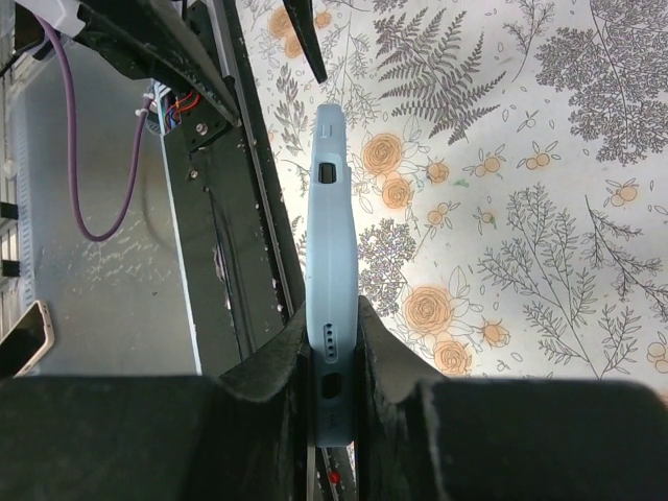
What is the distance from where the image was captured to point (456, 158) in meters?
0.340

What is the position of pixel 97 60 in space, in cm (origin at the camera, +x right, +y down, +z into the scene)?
(-38.3, -31.0, 64.3)

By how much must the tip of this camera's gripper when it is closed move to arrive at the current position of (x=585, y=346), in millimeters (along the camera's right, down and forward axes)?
(172, 44, 130)

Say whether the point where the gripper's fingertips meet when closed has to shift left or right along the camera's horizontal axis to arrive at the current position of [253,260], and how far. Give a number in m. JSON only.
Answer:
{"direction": "left", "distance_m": 0.088}

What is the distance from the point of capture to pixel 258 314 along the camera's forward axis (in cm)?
42.0

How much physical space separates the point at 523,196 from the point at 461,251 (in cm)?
6.2

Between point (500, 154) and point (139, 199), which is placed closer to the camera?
point (500, 154)

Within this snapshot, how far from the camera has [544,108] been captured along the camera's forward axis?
1.022ft

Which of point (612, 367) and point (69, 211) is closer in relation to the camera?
point (612, 367)

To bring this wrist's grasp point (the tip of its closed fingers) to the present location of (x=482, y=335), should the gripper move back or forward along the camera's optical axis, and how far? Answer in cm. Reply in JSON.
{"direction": "forward", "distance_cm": 16.4}

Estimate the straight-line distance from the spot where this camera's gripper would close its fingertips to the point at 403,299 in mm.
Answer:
208

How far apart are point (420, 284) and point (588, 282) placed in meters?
0.122

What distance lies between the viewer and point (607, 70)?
29.3 centimetres

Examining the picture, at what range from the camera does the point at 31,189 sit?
0.697 meters

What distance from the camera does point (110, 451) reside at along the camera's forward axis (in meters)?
0.031

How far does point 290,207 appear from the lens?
41.8cm

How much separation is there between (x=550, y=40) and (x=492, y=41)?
0.147ft

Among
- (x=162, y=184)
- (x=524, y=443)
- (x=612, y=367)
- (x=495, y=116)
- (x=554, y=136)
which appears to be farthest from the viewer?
(x=162, y=184)

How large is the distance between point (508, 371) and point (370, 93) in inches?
10.76

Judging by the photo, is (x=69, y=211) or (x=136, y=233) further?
(x=69, y=211)

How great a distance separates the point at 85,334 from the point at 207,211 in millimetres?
274

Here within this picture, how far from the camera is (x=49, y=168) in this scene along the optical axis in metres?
0.676

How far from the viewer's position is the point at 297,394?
0.226 feet

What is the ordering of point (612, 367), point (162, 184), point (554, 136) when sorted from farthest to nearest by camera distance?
point (162, 184) → point (554, 136) → point (612, 367)

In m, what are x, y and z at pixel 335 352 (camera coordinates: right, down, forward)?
(-0.001, 0.024, 0.102)

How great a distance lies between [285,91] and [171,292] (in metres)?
0.267

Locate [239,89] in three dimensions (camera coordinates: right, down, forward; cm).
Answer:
(-11.7, -19.6, 48.1)
